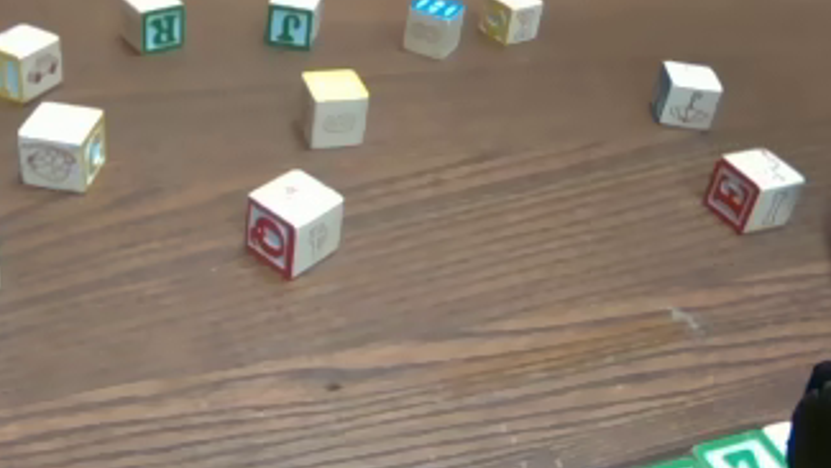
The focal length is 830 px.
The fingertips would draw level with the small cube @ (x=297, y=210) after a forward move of 226 mm.
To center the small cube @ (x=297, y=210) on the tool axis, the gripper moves 21 mm left and 117 mm down.
